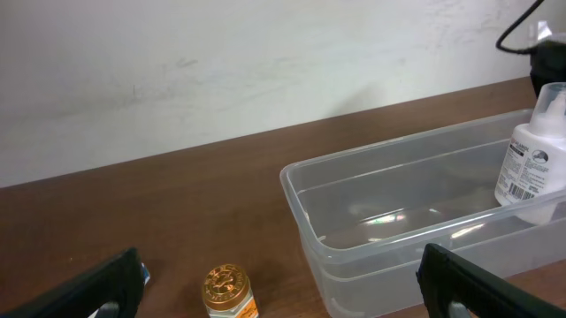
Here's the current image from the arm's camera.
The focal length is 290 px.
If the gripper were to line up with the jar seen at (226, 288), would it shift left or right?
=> Going by the photo, left.
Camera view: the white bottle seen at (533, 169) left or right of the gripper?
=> Right, I think.
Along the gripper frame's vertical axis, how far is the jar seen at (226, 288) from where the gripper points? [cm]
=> The gripper's vertical error to the jar seen at (226, 288), expressed in its own frame, is 12.4 cm down.
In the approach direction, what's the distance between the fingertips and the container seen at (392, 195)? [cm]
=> Roughly 21.8 cm ahead of the tips.
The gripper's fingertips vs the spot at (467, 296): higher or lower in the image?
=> In the image, the gripper's fingertips appear higher than the spot at (467, 296).
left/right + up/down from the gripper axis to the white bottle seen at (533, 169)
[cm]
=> Go 23.6 cm to the right and 5.4 cm down.
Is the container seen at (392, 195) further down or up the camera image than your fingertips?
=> The container seen at (392, 195) is further up in the camera image.
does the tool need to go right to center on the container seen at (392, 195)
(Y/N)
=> Y
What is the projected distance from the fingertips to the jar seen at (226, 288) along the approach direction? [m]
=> 0.092 m in the pointing direction.
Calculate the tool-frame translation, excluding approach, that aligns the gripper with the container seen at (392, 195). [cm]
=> To line the gripper up with the container seen at (392, 195) in its own frame, it should move 12.9 cm to the right and 11.7 cm down.
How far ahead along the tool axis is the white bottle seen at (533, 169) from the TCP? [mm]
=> 167 mm.
